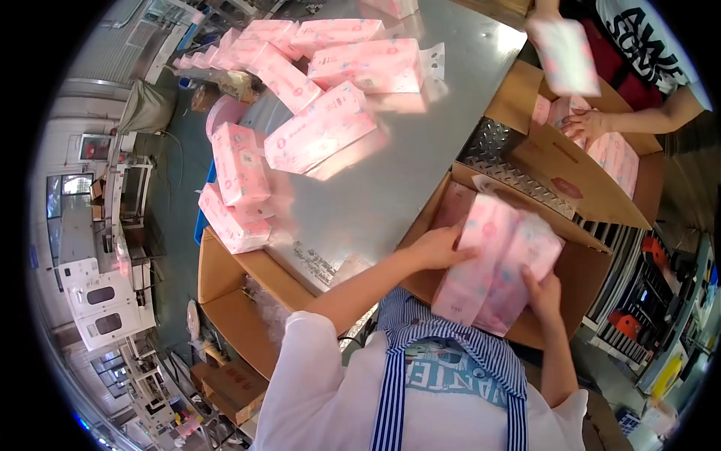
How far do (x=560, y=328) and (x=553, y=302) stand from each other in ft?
0.17

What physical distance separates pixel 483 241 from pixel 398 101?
16.72 inches

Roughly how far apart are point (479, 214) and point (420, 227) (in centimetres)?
19.1

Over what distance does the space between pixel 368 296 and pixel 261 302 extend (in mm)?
774

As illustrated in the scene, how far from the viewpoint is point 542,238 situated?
315 mm

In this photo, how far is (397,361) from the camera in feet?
0.82

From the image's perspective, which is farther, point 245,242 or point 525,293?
point 245,242

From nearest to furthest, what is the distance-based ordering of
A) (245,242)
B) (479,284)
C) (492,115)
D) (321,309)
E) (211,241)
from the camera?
(321,309) → (479,284) → (492,115) → (245,242) → (211,241)

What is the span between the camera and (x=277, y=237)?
2.114 ft

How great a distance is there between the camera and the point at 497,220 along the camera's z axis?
1.202 feet

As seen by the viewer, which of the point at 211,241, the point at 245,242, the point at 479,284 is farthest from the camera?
the point at 211,241

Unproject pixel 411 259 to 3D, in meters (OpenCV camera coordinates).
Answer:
(0.048, 0.042, 0.381)

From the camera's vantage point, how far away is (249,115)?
1888mm

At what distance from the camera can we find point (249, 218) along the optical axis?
567mm

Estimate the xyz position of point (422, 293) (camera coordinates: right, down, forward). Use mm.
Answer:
(88, 126, 482)

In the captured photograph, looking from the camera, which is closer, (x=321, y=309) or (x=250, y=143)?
(x=321, y=309)

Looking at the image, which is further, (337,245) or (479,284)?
(337,245)

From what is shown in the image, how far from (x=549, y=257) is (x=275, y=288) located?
2.014 ft

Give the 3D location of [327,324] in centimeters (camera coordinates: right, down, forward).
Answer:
(-7.5, 12.3, 29.3)

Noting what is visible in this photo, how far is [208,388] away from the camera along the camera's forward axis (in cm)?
154.5

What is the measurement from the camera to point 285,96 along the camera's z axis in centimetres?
45.0

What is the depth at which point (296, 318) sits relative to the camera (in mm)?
289

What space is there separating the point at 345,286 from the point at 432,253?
0.514ft
